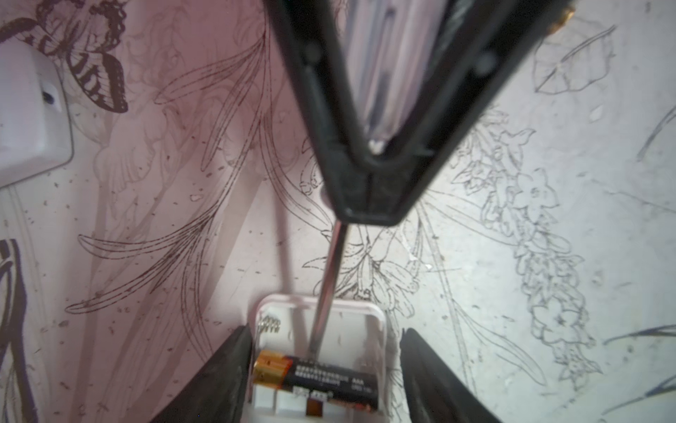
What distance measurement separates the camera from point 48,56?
0.125m

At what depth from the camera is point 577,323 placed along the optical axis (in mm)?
101

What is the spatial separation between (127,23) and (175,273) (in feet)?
0.411

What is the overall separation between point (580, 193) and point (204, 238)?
0.565 feet

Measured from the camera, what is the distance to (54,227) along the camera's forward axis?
0.114m

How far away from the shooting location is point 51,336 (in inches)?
4.26

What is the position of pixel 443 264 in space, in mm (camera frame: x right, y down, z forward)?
(53, 24, 106)

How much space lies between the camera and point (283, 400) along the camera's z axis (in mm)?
101

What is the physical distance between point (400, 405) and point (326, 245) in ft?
0.228

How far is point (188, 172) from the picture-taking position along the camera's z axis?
11.5cm

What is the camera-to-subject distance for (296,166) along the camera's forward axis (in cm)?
11.3

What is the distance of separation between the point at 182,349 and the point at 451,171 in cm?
14.3

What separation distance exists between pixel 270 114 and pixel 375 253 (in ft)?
0.261

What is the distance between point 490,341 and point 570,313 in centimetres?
3.6

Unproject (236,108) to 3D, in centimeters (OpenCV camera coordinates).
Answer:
(-4.3, -4.5, 11.7)

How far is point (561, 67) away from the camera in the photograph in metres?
0.114

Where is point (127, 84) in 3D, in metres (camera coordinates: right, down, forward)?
(-0.100, -0.058, 0.121)

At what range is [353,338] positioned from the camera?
0.338 feet

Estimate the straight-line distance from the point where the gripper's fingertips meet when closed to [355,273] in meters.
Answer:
0.030

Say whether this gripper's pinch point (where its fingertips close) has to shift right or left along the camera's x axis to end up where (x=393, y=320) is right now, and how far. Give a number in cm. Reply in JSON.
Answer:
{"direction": "right", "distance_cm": 3.1}

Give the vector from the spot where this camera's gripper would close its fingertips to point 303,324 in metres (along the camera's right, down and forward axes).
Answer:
(-0.008, -0.003, 0.010)

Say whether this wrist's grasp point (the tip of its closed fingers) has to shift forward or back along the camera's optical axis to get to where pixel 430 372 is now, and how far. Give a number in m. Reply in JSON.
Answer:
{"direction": "back", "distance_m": 0.023}
